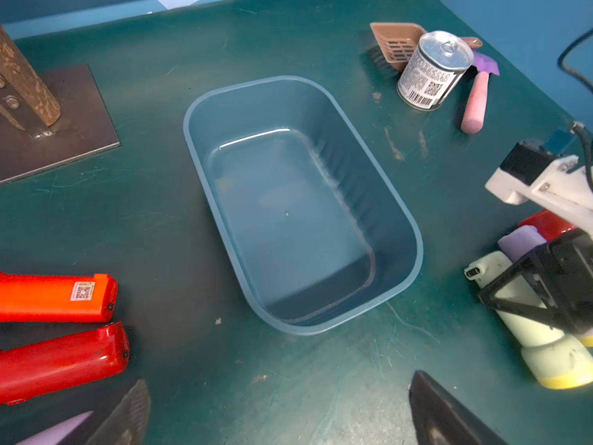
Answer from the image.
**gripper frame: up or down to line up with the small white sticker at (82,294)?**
Move down.

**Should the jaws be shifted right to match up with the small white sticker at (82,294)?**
No.

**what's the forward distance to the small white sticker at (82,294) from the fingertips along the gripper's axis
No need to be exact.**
0.10 m in the pointing direction.

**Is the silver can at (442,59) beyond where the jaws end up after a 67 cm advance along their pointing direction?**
No.

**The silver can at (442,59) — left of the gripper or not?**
No.

